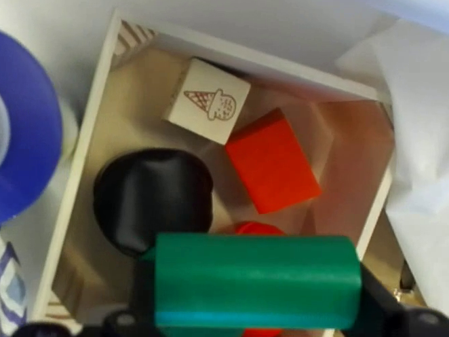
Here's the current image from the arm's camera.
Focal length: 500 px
true length of the green cylinder @ <237, 282>: 6 centimetres.
the green cylinder @ <237, 282> grip opening: 3 centimetres.
camera-to-green cylinder @ <237, 282> distance: 15 centimetres.
